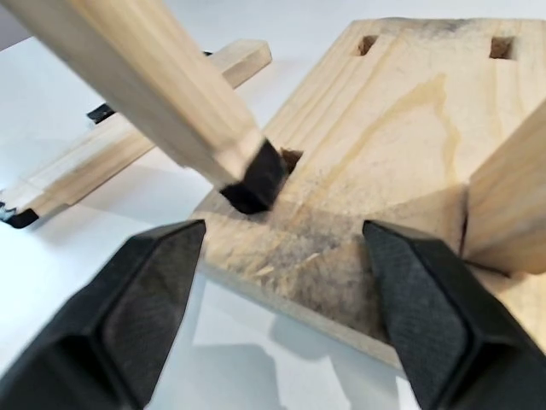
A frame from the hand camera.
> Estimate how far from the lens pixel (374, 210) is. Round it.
Pixel (374, 210) lies at roughly 4 inches from the camera.
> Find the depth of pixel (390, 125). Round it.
Along the camera's viewing axis, pixel (390, 125) is 5 inches out.
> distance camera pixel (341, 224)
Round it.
Judging by eye, pixel (341, 224) is 4 inches from the camera.
